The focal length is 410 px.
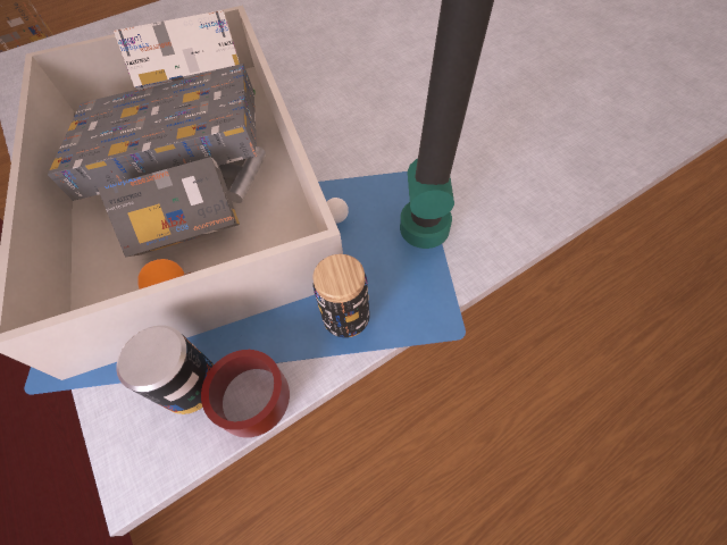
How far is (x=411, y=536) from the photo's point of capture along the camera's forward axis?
0.966m

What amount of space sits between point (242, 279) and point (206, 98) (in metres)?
0.356

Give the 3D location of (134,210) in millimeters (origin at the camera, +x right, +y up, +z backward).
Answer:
(-321, 87, -575)

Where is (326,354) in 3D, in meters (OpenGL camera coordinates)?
(-0.049, -0.109, -0.543)

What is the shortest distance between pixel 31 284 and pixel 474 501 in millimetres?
1001

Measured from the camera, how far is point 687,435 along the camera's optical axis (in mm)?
1054

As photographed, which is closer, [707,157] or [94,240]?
[94,240]

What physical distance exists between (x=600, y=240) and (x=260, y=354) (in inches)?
50.96

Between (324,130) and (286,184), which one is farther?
(324,130)

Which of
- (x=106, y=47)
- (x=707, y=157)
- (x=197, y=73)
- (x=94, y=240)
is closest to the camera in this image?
(x=94, y=240)

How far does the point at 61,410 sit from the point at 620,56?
4.974 feet

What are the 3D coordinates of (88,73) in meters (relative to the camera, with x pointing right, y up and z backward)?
(-0.531, 0.384, -0.790)

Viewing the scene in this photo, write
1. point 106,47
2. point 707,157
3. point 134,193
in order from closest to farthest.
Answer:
point 134,193
point 106,47
point 707,157

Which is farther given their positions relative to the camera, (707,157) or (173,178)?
(707,157)

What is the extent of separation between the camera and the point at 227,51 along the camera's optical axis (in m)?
0.719

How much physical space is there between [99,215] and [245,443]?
46.8cm

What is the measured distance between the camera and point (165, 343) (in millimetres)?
442

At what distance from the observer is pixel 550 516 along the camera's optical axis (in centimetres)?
97.5

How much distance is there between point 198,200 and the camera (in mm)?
589

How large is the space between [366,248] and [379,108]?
1.103 feet

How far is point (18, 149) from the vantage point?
1.984 feet

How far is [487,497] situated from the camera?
1.001 m

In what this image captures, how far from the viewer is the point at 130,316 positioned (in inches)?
19.00
